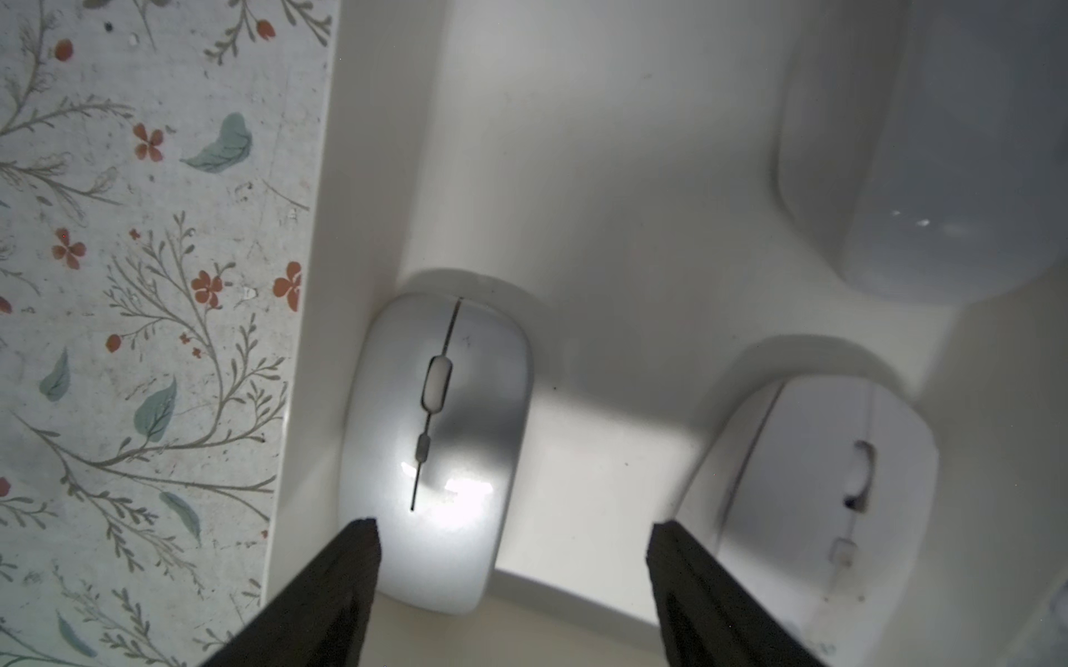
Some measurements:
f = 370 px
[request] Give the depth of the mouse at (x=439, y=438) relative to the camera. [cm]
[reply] Approximately 11.2cm
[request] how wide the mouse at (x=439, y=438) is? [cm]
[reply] Approximately 5.6cm
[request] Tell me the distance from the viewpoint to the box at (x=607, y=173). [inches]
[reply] Approximately 4.4in
